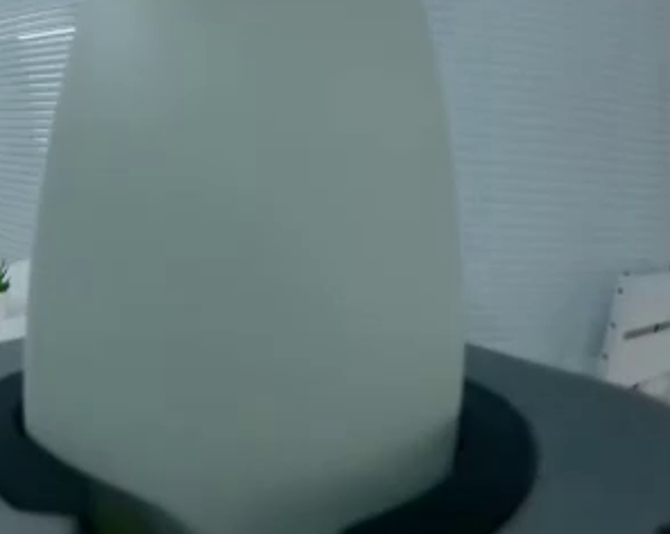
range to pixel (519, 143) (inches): 22.9
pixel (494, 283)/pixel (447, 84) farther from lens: pixel (494, 283)
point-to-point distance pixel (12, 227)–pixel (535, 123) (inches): 46.0
